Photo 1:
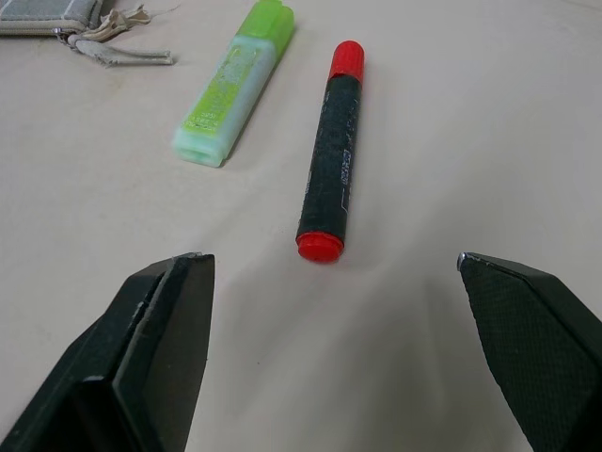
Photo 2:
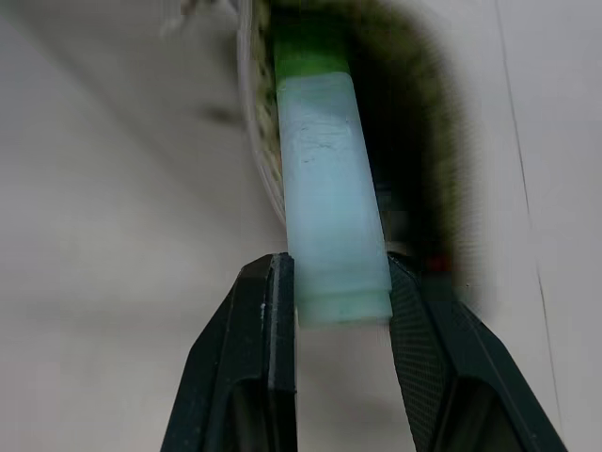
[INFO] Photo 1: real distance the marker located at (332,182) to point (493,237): 62 millimetres.
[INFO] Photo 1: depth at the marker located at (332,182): 131 millimetres.
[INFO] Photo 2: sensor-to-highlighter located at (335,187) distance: 96 millimetres.
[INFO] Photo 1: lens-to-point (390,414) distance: 106 millimetres.
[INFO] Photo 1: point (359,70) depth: 170 millimetres.
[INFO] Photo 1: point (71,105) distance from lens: 177 millimetres.
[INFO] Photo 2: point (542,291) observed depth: 252 millimetres.
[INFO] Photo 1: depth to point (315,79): 182 millimetres.
